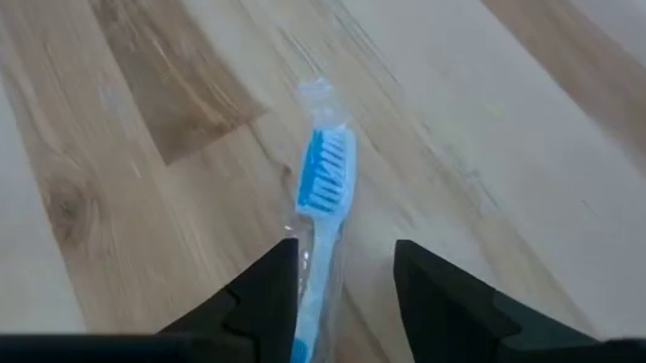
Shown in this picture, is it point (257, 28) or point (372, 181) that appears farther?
point (257, 28)

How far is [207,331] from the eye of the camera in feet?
0.190

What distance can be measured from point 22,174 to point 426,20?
0.159 m

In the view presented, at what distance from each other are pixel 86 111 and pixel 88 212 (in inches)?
1.57

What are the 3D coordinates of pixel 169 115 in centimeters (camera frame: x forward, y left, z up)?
(14.3, 5.6, 2.4)

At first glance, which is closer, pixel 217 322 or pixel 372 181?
pixel 217 322

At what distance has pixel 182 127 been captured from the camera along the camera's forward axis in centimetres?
14.1

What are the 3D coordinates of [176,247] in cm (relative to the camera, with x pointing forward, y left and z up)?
(12.7, 4.8, -2.2)

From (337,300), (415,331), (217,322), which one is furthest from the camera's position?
(337,300)

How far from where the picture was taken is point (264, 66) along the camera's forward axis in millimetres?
148

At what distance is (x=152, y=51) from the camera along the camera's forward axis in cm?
15.3

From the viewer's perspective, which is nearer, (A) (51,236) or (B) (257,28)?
(A) (51,236)

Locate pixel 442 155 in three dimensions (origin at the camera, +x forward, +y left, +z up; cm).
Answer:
(13.2, -3.9, 0.8)

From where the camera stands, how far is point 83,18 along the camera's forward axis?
0.161m

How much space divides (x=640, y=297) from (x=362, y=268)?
7.9 centimetres

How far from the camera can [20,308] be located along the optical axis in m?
0.123

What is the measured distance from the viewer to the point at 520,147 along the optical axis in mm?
132

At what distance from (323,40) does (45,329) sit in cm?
13.6

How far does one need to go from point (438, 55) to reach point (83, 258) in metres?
0.141

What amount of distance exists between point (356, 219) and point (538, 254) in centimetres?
5.5

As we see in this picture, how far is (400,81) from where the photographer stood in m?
0.143

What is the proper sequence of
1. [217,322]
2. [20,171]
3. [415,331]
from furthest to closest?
[20,171], [415,331], [217,322]

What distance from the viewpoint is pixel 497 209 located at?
0.412 ft
